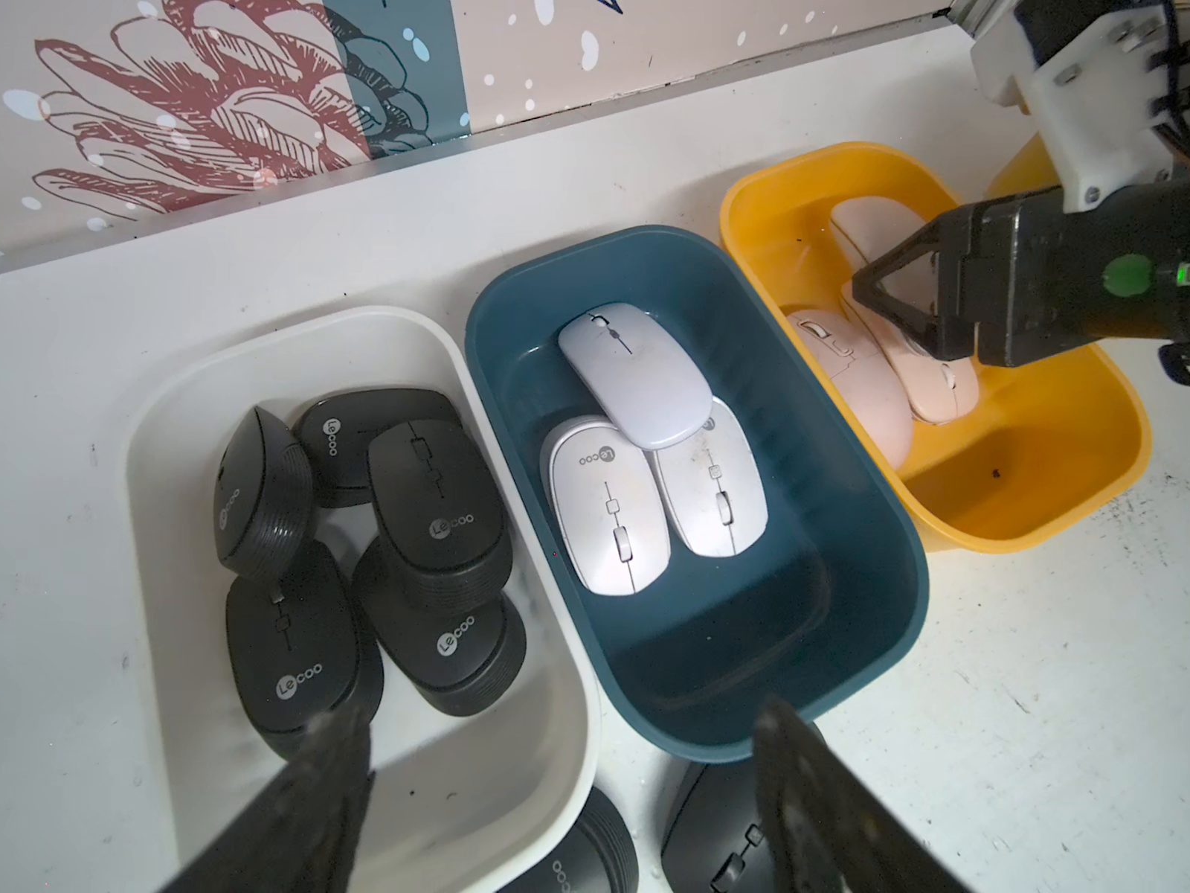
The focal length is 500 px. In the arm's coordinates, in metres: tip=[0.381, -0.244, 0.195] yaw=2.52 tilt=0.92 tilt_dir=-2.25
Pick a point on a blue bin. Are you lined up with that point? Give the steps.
Blue bin: at (621, 237)
Where the gripper would land if it went straight down: (534, 705)
Gap right in the image ≈ 0.045 m
Gap up in the image ≈ 0.232 m
Image right, in the arm's axes = (cos(yaw), sin(yaw)) = (cos(2.52), sin(2.52)) = (-0.813, 0.582)
Image up, in the arm's axes = (-sin(yaw), cos(yaw)) = (-0.582, -0.813)
Move = gap right · image right + gap up · image up = 0.045 · (-0.813, 0.582) + 0.232 · (-0.582, -0.813) = (-0.172, -0.162) m
Target = tip + move = (0.381, -0.244) + (-0.172, -0.162) = (0.209, -0.406) m
Length of the move = √((-0.172)² + (-0.162)²) = 0.236 m
Lined up (within 0.02 m)? 0.236 ≥ 0.02, so no
